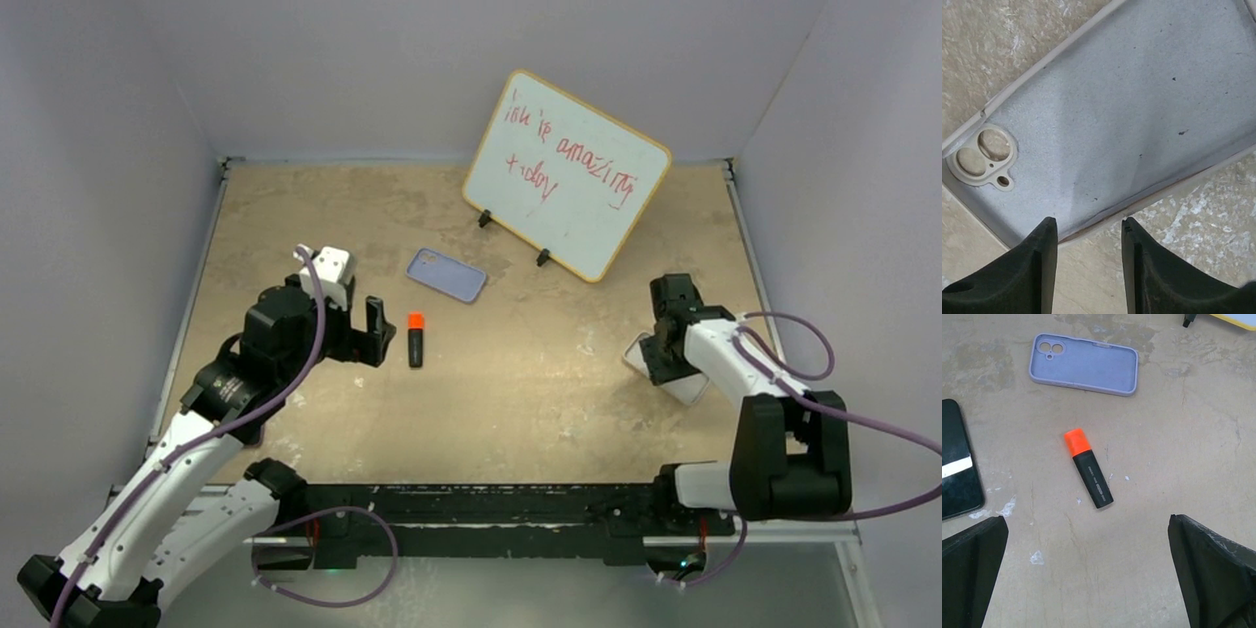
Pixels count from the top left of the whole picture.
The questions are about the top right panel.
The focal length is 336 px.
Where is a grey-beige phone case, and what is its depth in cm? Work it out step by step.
Position in the image: (1122, 115)
Edge pixels: (1069, 37), (1154, 201)
Apparent size = √((1154 - 1069)² + (201 - 37)²) = 185 px
Actual size ≈ 8.2 cm
Distance = focal length · actual size / apparent size = 336 · 8.2 / 185 = 14.9 cm
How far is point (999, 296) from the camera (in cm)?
6.4
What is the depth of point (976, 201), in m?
0.181
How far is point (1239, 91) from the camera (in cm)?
13.2
